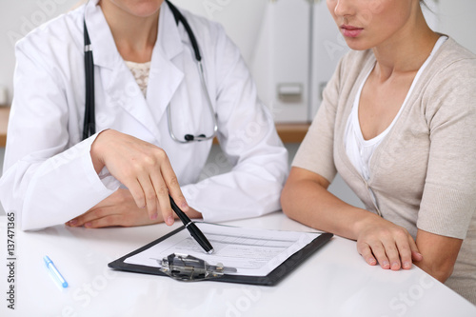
distance from the blue pen at pixel (55, 271) to the metal clip on clipboard at pixel (191, 267) = 0.18 meters
real distance the black pen at pixel (192, 228) to the cardigan sleeve at pixel (322, 133) = 0.39 meters
viewer distance to the cardigan sleeve at pixel (322, 133) = 1.57 meters
line length the clipboard at pixel (229, 278) to the white paper at pixel (230, 247) = 0.13 meters
lens-to-metal clip on clipboard at pixel (191, 267) distance = 1.17 meters
the black pen at pixel (192, 228) observed depth = 1.28 meters
the white paper distance to camera = 1.28 meters
dist the spot at (127, 266) to the spot at (235, 259) = 0.15 meters
